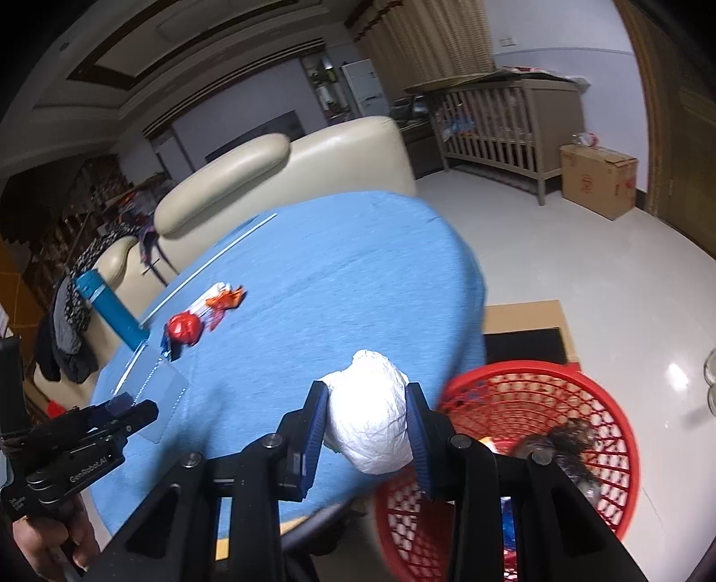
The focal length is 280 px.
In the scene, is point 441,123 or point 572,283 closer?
point 572,283

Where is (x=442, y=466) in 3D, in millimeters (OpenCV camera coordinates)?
(22, 42, 66)

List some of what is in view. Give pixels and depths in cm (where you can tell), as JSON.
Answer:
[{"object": "red mesh basket", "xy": [595, 403]}, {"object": "flat cardboard sheet", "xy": [523, 318], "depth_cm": 42.0}, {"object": "crumpled white paper wad", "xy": [373, 417], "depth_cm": 10.3}]

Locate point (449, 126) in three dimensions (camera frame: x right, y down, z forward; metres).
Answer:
(0.765, -1.632, 1.889)

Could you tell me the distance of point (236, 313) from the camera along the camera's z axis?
41.1 centimetres

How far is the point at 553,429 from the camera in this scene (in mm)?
230

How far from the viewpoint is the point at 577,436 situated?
19.7 centimetres

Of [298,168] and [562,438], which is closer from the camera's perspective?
[562,438]

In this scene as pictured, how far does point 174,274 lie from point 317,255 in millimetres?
725

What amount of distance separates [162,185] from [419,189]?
3.640 metres

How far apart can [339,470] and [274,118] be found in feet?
16.195

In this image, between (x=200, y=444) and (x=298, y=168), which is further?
(x=298, y=168)

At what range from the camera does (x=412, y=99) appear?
2.753m

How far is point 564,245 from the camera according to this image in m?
1.127

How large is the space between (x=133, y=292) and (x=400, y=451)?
1.146m

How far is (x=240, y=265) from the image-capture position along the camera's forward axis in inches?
22.23

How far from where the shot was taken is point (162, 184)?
2.967 meters

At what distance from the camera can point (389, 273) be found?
13.34 inches
